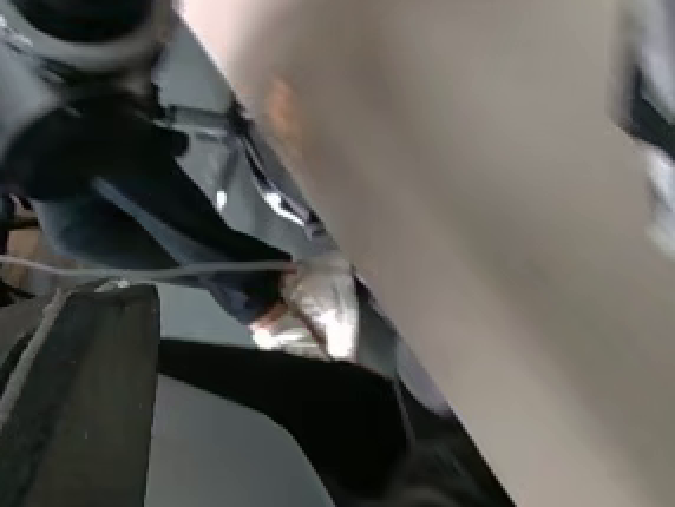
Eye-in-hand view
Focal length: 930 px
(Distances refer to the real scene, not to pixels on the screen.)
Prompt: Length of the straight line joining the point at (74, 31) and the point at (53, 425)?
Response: 27 centimetres

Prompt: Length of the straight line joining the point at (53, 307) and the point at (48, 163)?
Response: 29 centimetres

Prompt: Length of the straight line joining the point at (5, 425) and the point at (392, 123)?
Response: 27 centimetres

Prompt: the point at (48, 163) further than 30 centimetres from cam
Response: yep

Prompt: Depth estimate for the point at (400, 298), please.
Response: 32 centimetres

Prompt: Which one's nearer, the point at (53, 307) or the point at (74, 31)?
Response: the point at (53, 307)

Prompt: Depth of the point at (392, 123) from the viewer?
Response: 33 centimetres

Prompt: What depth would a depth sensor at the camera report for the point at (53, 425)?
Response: 7 centimetres

